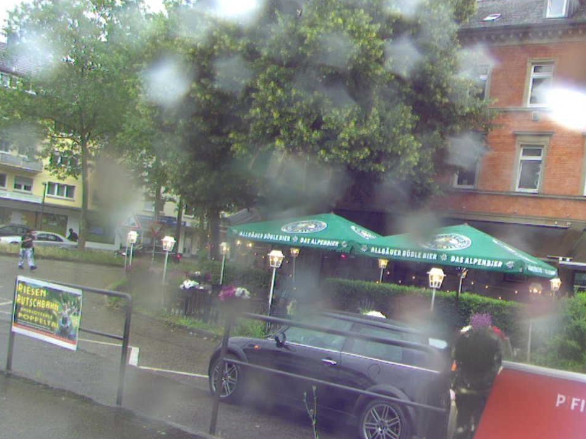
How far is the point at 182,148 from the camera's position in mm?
22488

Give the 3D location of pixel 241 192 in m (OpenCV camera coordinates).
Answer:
(-1.74, -0.88, 22.10)

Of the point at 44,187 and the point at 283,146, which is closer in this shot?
the point at 283,146

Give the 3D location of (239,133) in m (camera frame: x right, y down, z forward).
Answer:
(-1.66, -2.66, 20.74)

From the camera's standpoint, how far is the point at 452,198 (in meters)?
26.6

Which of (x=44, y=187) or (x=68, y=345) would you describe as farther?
(x=44, y=187)

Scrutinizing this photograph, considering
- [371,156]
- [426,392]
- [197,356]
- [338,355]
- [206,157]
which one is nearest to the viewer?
[426,392]

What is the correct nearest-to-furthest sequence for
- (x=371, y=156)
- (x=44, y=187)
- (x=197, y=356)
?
1. (x=197, y=356)
2. (x=371, y=156)
3. (x=44, y=187)

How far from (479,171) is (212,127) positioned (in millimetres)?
11788

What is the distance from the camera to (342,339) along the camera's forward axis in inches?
335

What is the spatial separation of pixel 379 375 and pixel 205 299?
11.4m

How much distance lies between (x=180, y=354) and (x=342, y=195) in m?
13.7

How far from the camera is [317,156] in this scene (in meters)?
18.7

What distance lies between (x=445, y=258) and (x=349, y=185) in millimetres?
8465

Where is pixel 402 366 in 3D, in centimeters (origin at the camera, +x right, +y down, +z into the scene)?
(119, 154, 645)

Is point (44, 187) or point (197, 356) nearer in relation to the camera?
point (197, 356)

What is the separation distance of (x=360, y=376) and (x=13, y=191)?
5631 cm

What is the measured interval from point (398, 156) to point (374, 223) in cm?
824

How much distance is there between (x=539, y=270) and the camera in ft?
44.7

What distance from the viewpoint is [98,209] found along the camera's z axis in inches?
2416

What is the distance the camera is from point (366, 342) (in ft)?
23.1

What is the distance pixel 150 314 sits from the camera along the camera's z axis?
57.7ft

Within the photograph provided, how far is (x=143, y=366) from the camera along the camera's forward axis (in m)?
10.2
